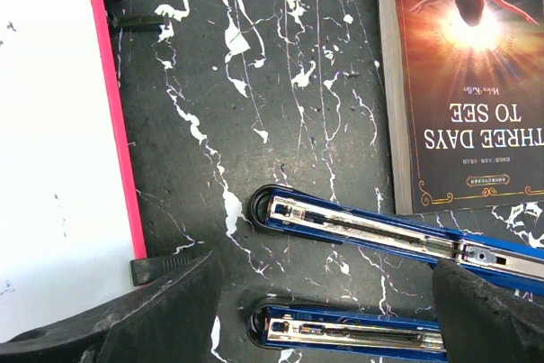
Q: What direction, left or right, puts the gripper in line with the whiteboard @ [29, 159]? If it isn't there, say 'missing'.
A: left
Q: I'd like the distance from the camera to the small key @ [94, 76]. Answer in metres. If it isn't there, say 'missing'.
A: missing
